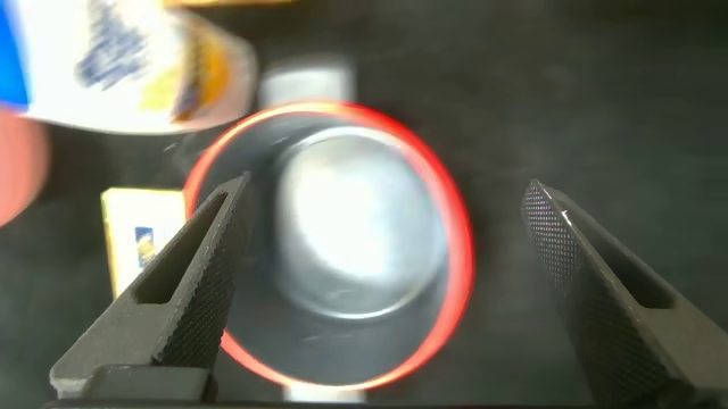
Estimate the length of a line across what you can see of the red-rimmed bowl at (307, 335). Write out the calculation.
Real span ~ 14.2 cm
Opposite edges: (298, 103), (372, 387)
Span in the image = sqrt((372 - 298)**2 + (387 - 103)**2) = 293 px
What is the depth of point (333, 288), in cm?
25.1
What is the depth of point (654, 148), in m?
0.195
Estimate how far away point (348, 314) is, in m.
0.251
